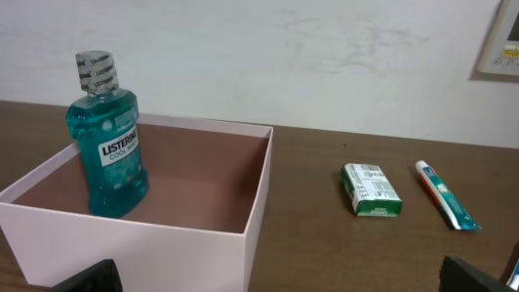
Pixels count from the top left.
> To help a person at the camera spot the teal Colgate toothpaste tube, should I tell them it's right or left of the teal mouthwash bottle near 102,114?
right
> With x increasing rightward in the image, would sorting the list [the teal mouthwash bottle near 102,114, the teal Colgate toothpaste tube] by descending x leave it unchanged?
no
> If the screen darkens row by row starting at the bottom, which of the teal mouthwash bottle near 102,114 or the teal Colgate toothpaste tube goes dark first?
the teal Colgate toothpaste tube
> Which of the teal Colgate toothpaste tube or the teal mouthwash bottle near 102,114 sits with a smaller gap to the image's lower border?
the teal Colgate toothpaste tube
